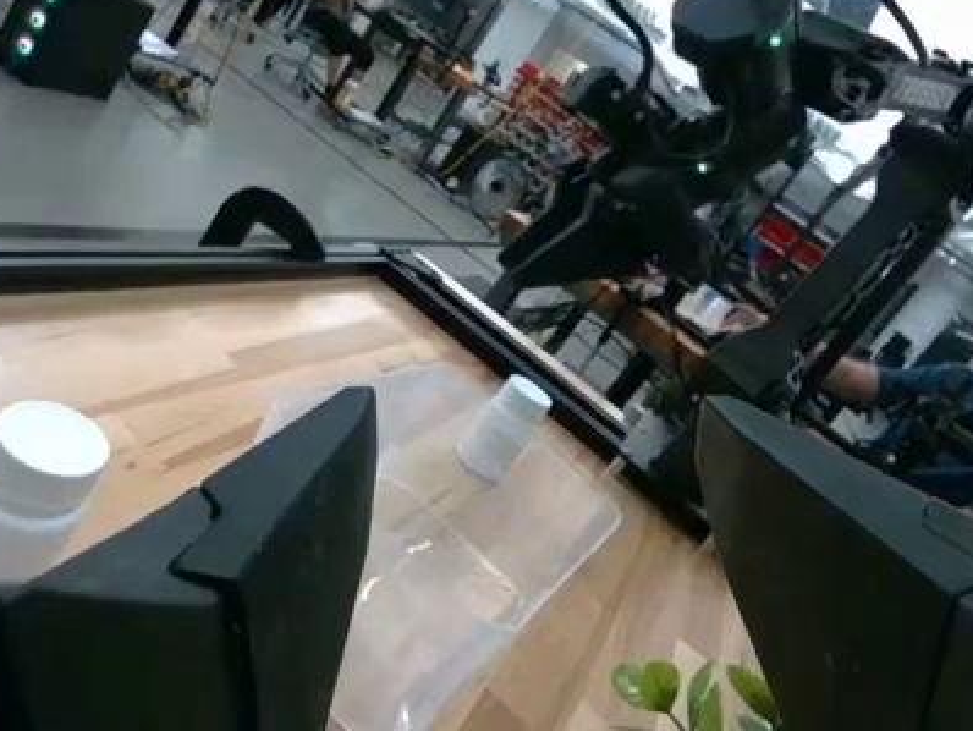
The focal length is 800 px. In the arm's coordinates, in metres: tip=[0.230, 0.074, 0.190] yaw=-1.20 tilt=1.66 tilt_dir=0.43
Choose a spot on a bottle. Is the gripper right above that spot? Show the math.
Bottle: at (28, 475)
Going straight down, the gripper lands: below the picture
Offset right in the picture ≈ -0.087 m
Offset up in the picture ≈ 0.119 m
Picture right, in the arm's axes = (cos(yaw), sin(yaw)) = (cos(-1.20), sin(-1.20)) = (0.362, -0.932)
Picture up, in the arm's axes = (-sin(yaw), cos(yaw)) = (0.932, 0.362)
Move = offset right * picture right + offset up * picture up = -0.087 * (0.362, -0.932) + 0.119 * (0.932, 0.362) = (0.079, 0.124) m
Target = tip + move = (0.230, 0.074) + (0.079, 0.124) = (0.309, 0.198) m
Distance to move = sqrt(0.079^2 + 0.124^2) = 0.147 m
Lined up (within 0.02 m)? 0.147 >= 0.02, so no
